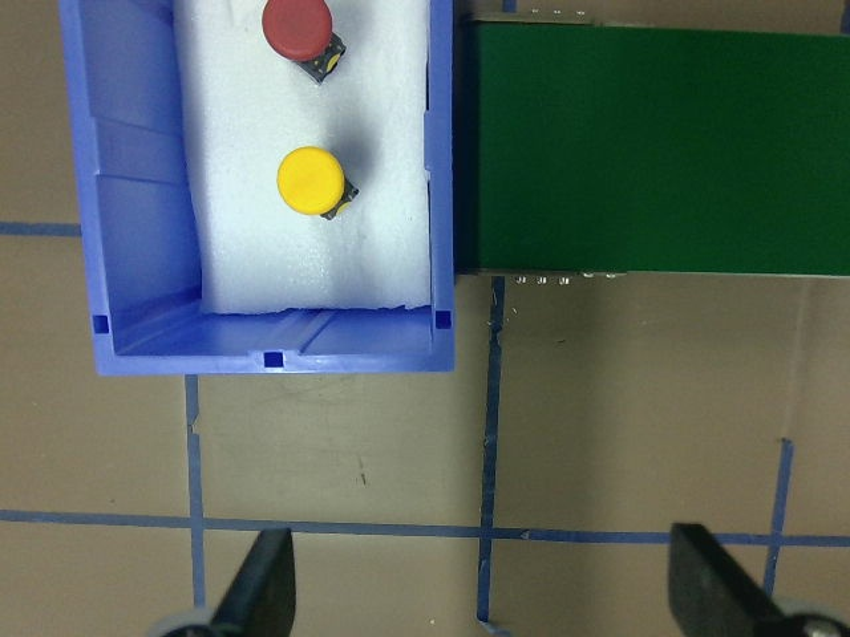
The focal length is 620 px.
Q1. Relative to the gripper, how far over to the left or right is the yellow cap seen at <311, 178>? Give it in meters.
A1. 0.081 meters left to line up with the yellow cap seen at <311, 178>.

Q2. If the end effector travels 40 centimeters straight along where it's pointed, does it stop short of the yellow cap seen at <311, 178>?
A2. nope

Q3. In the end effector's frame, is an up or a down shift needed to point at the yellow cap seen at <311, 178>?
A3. In the gripper frame, the vertical direction toward the yellow cap seen at <311, 178> is up.

